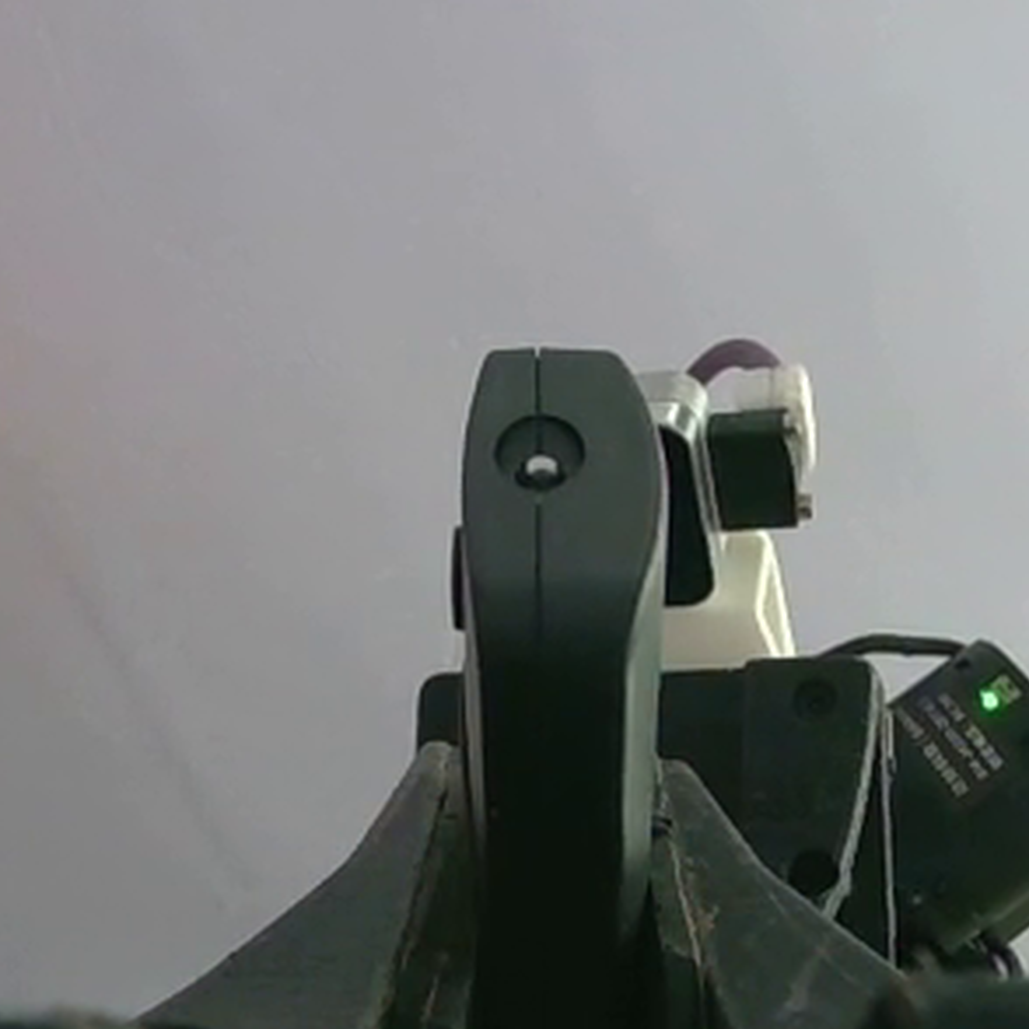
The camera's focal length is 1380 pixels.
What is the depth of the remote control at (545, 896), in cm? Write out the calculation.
Real span ≈ 1.2 cm
Edge pixels: (477, 894), (644, 901)
Apparent span = √((644 − 477)² + (901 − 894)²) = 167 px
Depth = focal length × real span ÷ apparent span = 1380 × 1.2 ÷ 167 = 9.9 cm
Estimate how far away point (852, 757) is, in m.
0.226
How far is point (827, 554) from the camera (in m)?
0.766
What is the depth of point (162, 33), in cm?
65.2
